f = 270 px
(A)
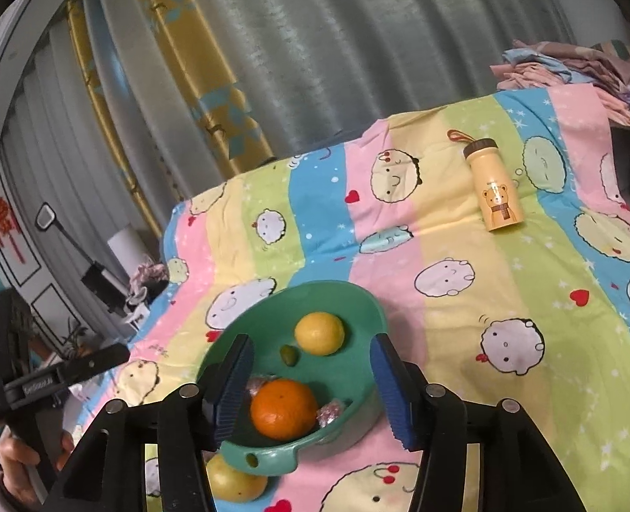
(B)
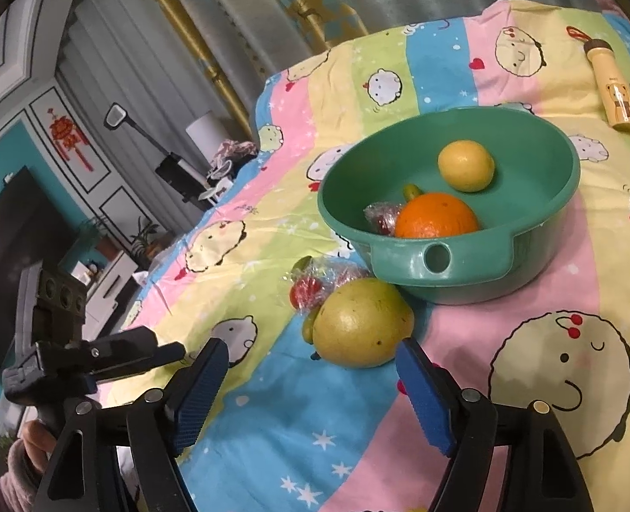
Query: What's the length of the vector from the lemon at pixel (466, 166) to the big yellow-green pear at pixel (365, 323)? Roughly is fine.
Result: Approximately 18 cm.
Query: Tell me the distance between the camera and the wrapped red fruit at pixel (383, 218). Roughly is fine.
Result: 23 cm, roughly.
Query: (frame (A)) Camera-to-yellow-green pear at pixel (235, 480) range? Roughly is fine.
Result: Close to 16 cm.
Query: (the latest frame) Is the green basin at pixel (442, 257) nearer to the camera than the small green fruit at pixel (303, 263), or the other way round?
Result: the green basin
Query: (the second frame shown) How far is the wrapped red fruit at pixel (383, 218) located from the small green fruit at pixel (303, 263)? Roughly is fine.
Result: Roughly 9 cm.
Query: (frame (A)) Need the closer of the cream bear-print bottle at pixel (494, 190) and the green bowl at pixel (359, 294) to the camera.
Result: The green bowl.
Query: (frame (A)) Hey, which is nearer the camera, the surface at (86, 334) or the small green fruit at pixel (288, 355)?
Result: The small green fruit at pixel (288, 355), by the look of it.
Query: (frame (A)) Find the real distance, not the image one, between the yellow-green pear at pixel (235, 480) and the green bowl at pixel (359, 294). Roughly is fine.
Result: About 22 cm, straight-line.
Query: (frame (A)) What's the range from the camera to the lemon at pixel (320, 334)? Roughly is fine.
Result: 29 cm or so.
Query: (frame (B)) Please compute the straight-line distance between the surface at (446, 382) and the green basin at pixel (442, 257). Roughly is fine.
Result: About 6 cm apart.
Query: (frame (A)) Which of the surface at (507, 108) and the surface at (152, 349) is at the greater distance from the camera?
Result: The surface at (152, 349) is deeper.
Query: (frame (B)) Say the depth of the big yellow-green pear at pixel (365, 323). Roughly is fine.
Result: The depth is 14 cm.
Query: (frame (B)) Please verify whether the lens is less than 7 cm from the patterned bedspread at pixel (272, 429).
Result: No
